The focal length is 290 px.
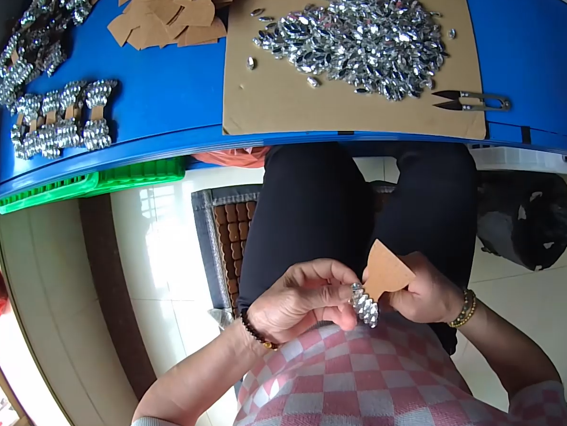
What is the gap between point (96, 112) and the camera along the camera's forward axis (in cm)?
29.4

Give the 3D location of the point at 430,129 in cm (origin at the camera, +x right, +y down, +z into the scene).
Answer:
(15.0, -9.0, 26.8)

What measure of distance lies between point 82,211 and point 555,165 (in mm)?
1534

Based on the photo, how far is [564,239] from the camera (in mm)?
598

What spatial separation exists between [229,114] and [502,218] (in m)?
0.756

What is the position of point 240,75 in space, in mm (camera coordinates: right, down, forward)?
(-48, -146, 285)

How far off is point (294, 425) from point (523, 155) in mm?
661

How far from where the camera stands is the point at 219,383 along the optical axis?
27.3 centimetres

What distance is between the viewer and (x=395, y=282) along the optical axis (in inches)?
9.12

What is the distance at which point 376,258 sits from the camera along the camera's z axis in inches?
9.64

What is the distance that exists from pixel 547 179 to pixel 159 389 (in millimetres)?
1081

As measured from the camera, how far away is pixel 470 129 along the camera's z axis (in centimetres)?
26.2

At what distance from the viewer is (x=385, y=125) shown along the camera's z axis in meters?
0.271

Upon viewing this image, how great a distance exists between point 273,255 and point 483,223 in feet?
2.284

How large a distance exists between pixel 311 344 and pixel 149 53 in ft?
1.295

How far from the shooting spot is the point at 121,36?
284 millimetres

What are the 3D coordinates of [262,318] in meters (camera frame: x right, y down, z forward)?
(-0.022, 0.101, 0.270)

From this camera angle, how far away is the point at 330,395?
186mm
